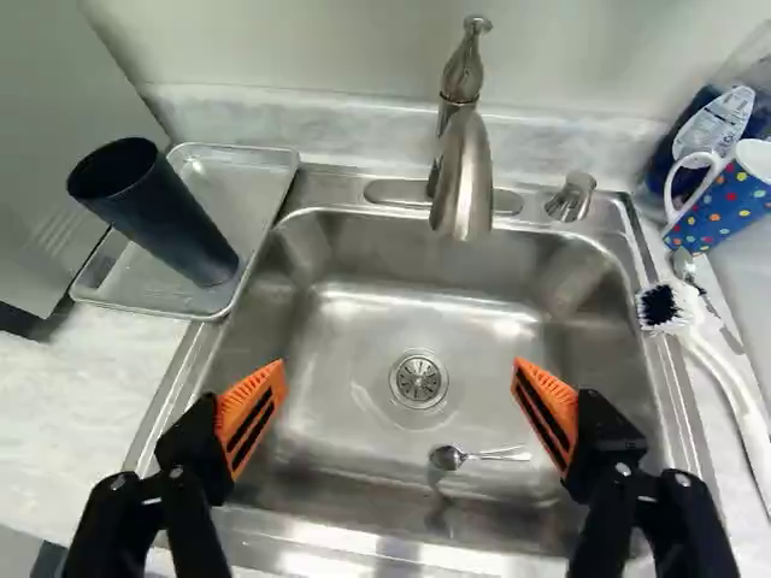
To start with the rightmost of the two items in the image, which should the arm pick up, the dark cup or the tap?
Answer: the tap
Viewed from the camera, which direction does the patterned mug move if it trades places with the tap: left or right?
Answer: left
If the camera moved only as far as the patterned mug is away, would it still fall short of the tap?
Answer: no
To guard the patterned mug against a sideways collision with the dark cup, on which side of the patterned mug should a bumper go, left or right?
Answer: left
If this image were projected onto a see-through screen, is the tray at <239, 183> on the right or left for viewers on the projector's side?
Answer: left
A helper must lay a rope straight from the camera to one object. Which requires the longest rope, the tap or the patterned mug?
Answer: the patterned mug
